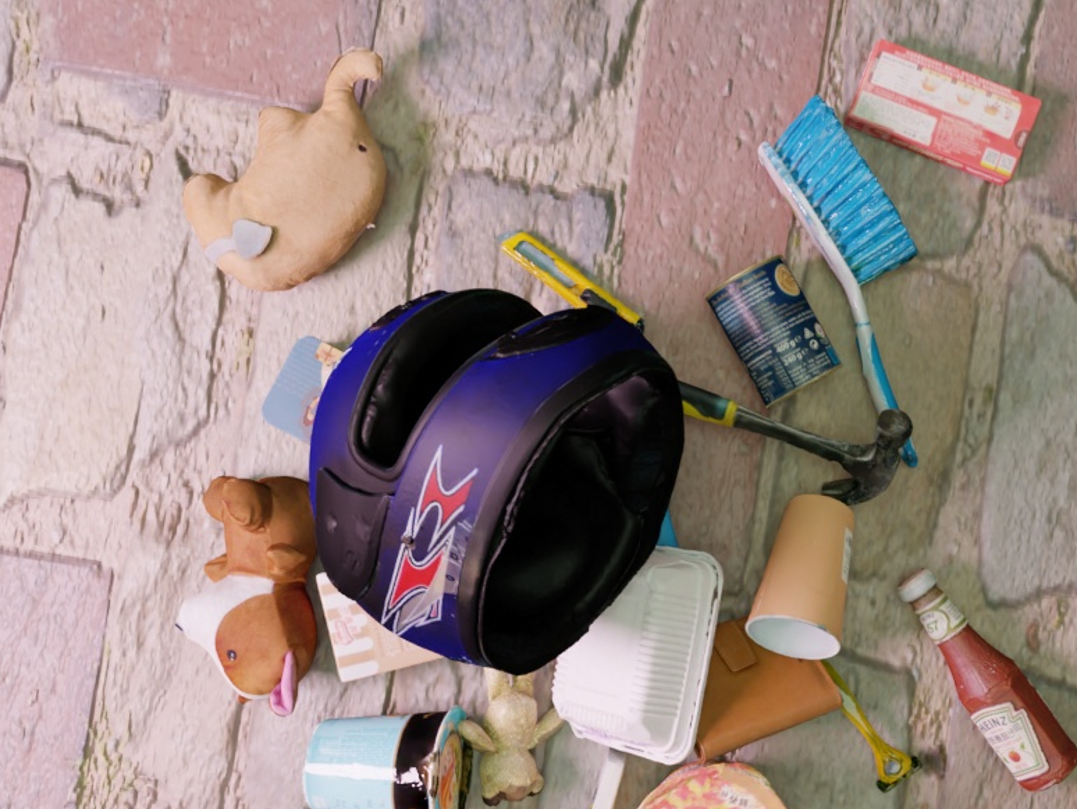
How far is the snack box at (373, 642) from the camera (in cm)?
108.9
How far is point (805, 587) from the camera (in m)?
1.024
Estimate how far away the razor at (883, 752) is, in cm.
110.1
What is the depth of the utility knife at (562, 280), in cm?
112.1
